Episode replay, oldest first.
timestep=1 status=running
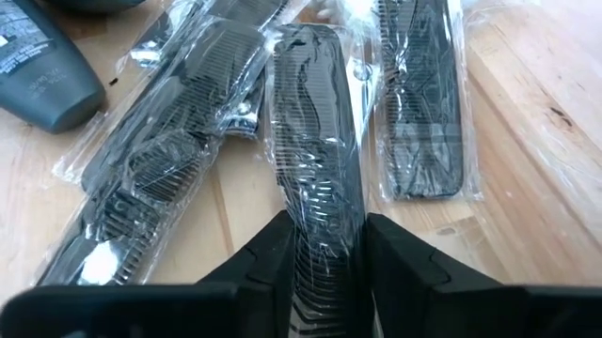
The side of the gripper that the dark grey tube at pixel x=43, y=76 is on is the left.
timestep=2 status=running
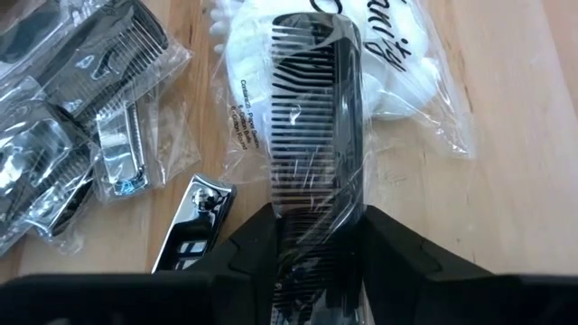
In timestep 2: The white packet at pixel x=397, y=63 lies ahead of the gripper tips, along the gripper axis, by 0.011 m.
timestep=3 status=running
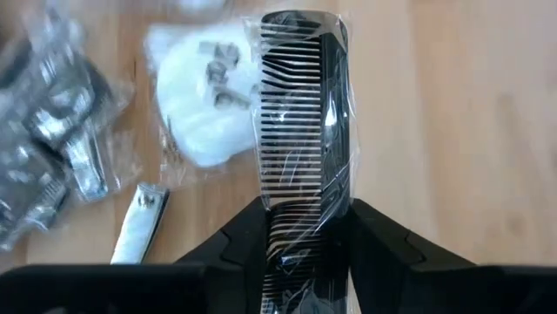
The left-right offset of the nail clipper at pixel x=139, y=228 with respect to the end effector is 0.080 m to the left.
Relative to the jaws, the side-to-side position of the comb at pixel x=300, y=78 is 0.003 m to the left.
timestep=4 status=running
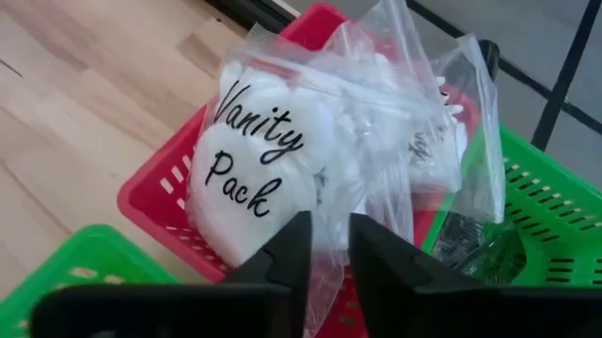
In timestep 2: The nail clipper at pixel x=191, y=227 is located 0.044 m from the end effector's fingertips.
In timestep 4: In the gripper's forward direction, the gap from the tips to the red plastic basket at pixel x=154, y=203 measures 0.018 m.
